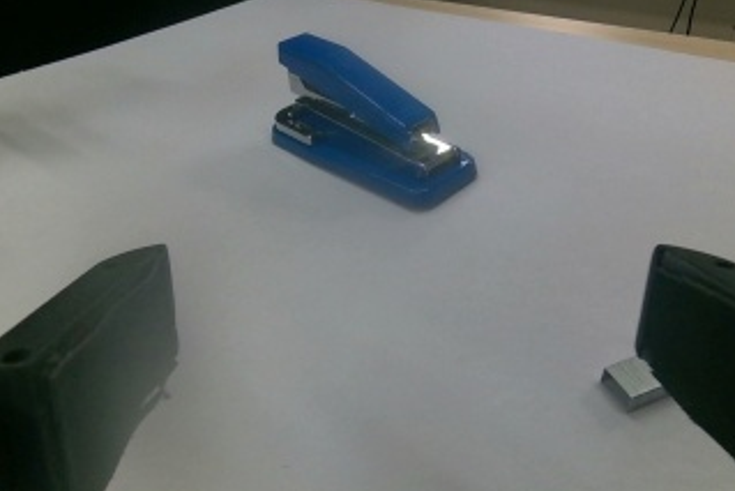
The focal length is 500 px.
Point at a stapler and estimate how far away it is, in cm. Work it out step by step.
Position in the image: (358, 127)
Opposite edges: (344, 176), (391, 81)
Size in pixels = √((391 − 344)² + (176 − 81)²) = 106 px
Actual size ≈ 5.6 cm
Distance = focal length × actual size ÷ size in pixels = 500 × 5.6 ÷ 106 = 26.4 cm
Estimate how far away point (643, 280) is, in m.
0.20
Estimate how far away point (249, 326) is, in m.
0.20
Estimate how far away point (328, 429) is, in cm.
16.5
